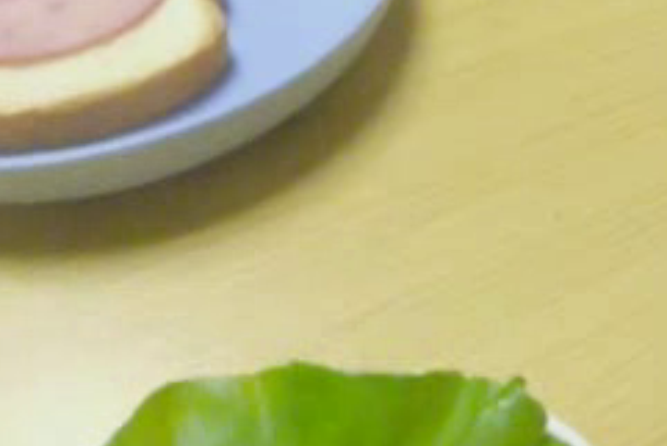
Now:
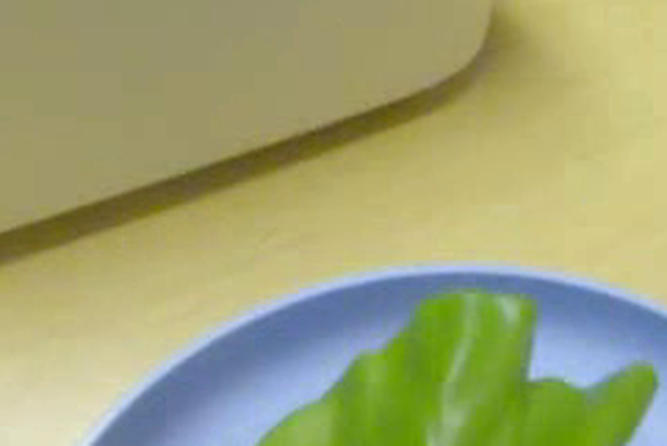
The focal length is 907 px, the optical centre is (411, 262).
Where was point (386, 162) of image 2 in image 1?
out of view
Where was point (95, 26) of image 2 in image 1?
out of view
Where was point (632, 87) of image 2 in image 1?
out of view
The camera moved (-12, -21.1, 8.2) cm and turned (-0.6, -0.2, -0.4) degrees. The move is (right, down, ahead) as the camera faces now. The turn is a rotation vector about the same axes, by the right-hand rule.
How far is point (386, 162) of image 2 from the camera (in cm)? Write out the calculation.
In image 1: out of view, so can't triangulate
Estimated depth: about 28.1 cm
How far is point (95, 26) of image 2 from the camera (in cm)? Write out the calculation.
In image 1: out of view, so can't triangulate
Estimated depth: about 19.1 cm
